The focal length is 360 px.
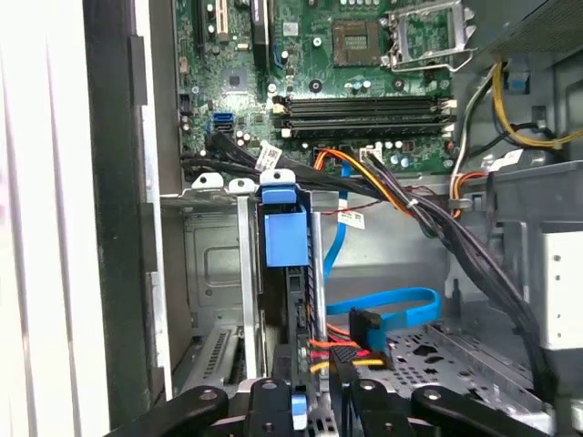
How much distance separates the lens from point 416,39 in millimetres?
324

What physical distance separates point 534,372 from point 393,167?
187 millimetres

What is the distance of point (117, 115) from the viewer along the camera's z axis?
6.21 inches

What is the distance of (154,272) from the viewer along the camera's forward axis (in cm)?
16.6

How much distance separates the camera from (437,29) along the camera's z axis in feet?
1.063

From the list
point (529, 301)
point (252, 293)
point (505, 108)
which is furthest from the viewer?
point (505, 108)

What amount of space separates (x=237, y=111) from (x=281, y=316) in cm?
20.0

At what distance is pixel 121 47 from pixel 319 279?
14.4 centimetres

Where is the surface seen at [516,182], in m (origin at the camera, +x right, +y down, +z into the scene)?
(0.159, -0.029, 0.250)

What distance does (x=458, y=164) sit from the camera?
319 mm

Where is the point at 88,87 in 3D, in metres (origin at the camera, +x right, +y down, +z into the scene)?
(-0.088, -0.059, 0.156)

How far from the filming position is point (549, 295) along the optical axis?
18.5 cm

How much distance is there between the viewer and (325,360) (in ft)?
0.602

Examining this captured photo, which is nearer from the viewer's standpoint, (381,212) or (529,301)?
(529,301)

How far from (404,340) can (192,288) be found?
19.7 cm

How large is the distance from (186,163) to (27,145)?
0.159 m

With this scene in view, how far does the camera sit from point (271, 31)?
26.5 centimetres

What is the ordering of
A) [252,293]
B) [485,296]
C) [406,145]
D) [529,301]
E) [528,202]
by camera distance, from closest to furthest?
[252,293] < [529,301] < [528,202] < [485,296] < [406,145]

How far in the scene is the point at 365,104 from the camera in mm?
317

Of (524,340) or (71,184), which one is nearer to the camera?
(524,340)

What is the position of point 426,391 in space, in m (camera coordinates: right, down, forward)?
(0.042, 0.051, 0.109)

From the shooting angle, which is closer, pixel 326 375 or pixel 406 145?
pixel 326 375

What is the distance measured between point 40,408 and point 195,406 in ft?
1.066
